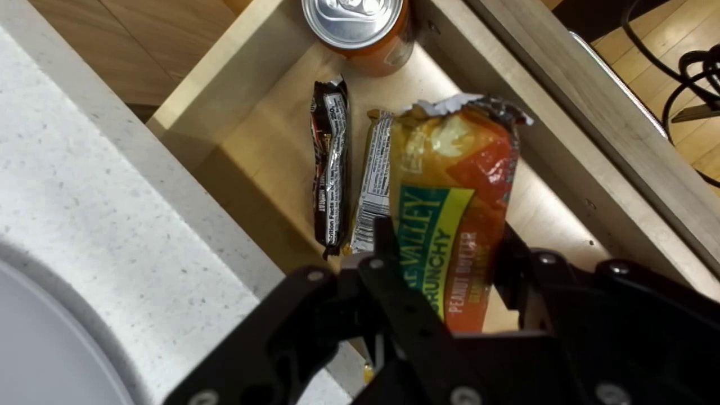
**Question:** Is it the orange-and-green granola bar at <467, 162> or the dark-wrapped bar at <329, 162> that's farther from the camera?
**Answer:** the dark-wrapped bar

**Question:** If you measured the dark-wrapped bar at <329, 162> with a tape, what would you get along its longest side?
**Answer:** about 13 cm

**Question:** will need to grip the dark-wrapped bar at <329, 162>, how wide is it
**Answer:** about 3 cm

